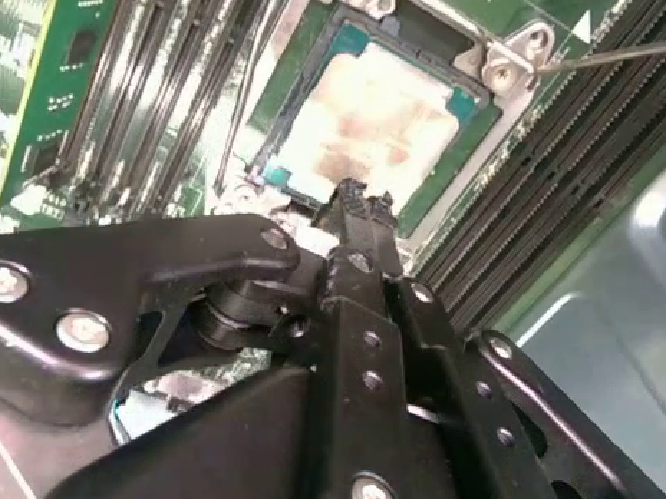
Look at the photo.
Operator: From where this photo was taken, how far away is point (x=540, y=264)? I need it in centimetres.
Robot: 20.1 cm
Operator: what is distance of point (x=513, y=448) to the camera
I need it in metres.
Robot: 0.084 m
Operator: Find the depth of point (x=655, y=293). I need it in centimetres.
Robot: 17.1 cm
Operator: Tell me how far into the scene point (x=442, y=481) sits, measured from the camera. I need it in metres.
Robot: 0.080 m
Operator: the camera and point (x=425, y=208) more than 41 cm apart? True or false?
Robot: false
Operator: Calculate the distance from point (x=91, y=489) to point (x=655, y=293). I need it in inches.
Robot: 6.6 in
